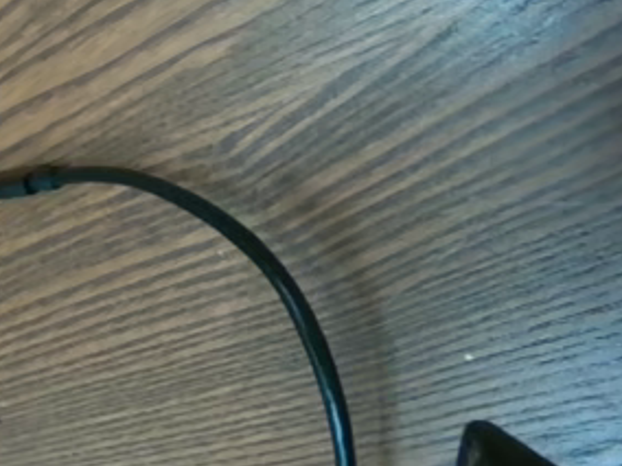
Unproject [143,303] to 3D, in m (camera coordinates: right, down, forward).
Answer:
(-0.047, 0.020, 0.197)

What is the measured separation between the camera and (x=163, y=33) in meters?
0.17

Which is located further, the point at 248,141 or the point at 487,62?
the point at 248,141

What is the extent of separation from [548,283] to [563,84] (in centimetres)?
4.1

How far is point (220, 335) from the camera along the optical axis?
0.19 m

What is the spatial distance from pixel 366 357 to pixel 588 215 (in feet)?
0.20

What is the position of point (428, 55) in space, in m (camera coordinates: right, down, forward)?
(0.023, -0.036, 0.148)

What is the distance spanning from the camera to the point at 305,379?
0.19 metres

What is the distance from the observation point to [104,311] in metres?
0.20

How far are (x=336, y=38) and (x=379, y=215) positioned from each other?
0.04 meters

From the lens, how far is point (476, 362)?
6.60 inches

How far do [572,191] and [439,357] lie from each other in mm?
49

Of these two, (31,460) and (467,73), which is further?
(31,460)

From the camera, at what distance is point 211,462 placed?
0.21 meters

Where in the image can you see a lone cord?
[257, 252]

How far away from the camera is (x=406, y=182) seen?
0.16 metres

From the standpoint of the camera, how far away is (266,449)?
0.20 m

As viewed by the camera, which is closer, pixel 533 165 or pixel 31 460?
pixel 533 165
